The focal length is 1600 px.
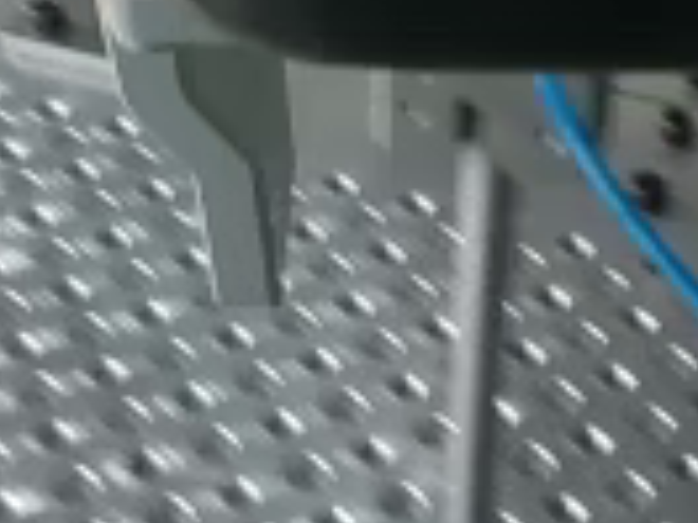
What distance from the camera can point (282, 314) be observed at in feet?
1.172

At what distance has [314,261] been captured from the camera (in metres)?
0.371

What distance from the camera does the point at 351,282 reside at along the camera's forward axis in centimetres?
36.5

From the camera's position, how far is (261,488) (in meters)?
0.317

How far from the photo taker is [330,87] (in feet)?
1.394

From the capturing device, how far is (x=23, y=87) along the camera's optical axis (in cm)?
42.4

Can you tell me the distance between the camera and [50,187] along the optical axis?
15.39 inches

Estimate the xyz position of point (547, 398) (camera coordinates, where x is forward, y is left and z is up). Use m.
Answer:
(0.339, -0.042, -0.029)

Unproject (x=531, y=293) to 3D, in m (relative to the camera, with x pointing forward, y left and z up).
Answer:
(0.362, -0.041, -0.007)

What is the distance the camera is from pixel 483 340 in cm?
24.9

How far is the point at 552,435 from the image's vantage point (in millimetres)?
328

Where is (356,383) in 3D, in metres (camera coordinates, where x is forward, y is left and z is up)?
(0.340, -0.002, -0.026)

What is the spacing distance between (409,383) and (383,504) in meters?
0.035
